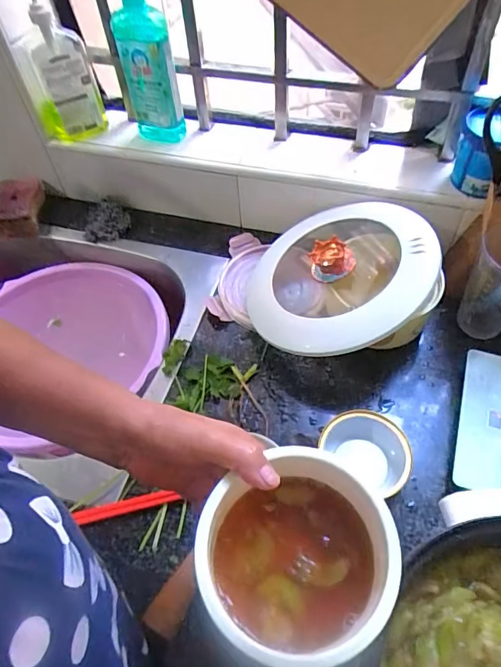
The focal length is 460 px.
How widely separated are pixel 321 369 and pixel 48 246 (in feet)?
1.73

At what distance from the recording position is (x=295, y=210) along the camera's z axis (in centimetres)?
70.7

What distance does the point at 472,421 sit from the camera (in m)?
0.52

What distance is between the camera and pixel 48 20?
0.65m

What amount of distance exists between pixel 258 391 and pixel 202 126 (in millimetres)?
462

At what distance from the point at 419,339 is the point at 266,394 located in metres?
0.22

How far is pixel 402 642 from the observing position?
355 millimetres

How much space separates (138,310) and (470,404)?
57.0 centimetres

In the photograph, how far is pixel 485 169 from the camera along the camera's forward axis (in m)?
0.59

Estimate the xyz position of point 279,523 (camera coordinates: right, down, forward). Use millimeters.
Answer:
(22, 141, 342)

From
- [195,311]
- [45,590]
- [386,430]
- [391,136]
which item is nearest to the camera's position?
[45,590]

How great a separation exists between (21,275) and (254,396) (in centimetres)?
52.6

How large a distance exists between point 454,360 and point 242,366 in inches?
10.93

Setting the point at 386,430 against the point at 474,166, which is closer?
the point at 386,430

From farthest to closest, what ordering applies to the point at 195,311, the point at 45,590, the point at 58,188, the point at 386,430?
the point at 58,188, the point at 195,311, the point at 386,430, the point at 45,590

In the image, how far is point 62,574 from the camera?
26.1 cm

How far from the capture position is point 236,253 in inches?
28.84

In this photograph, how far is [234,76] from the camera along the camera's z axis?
68.6cm

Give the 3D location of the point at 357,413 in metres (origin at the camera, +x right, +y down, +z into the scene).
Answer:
(0.122, 0.091, 0.516)

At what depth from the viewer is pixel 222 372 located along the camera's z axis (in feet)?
1.96

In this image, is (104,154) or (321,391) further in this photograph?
(104,154)

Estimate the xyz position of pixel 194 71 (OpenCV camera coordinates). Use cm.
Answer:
(-8.0, -37.5, 65.7)

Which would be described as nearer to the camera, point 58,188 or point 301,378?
point 301,378
